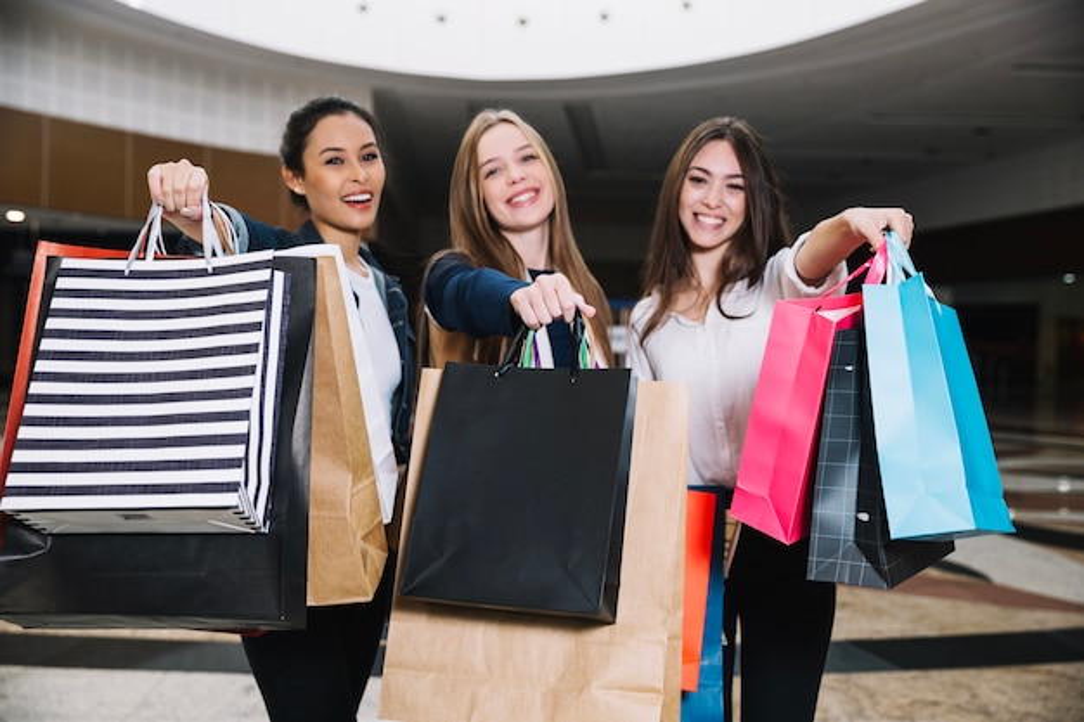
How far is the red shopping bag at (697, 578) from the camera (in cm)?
138.0
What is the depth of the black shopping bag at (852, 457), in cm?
116.6
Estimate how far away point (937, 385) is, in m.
1.130
